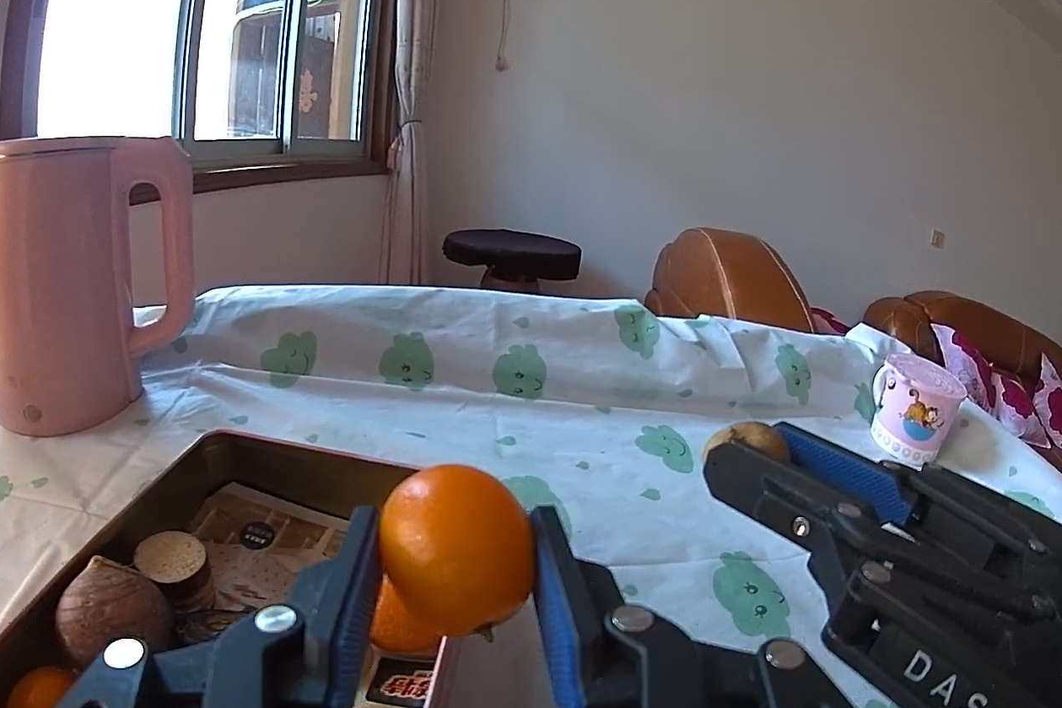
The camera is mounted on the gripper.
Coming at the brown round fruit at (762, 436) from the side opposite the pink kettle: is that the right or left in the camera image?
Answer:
right
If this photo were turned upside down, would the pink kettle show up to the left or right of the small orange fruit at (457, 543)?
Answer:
right
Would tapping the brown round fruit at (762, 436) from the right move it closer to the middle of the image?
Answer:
yes
